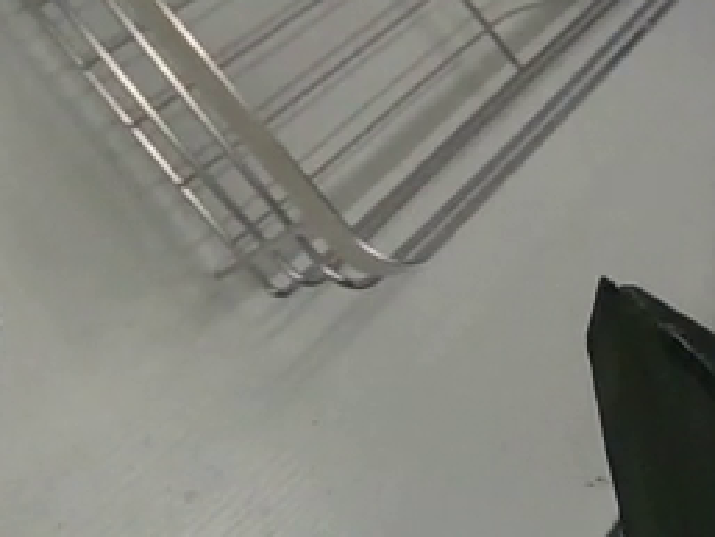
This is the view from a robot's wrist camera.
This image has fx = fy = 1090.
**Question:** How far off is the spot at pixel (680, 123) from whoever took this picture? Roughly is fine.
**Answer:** Roughly 63 centimeters

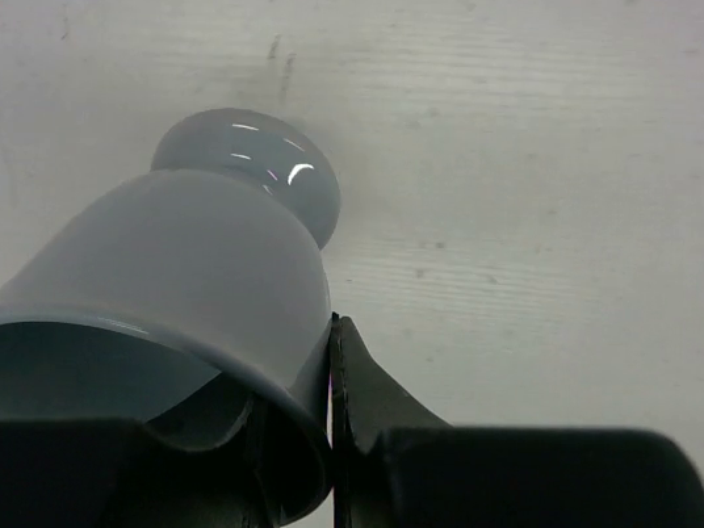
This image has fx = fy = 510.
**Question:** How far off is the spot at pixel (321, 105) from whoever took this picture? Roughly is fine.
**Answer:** Roughly 22 centimeters

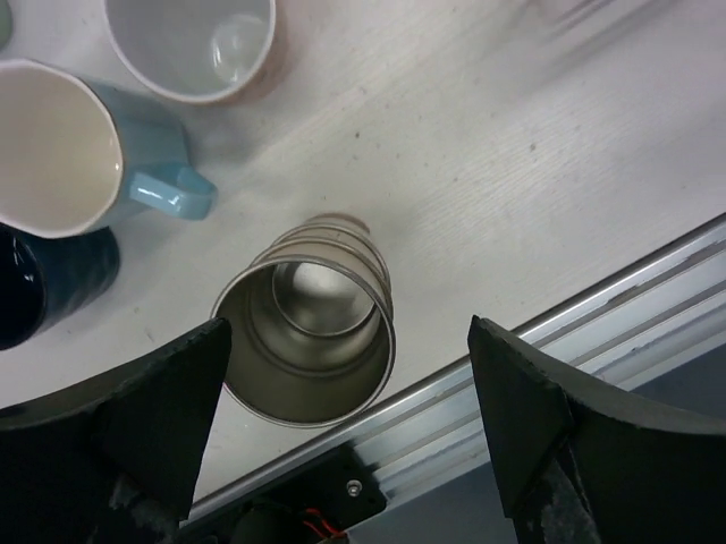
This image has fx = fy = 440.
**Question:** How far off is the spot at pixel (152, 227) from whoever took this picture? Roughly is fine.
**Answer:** Roughly 33 centimeters

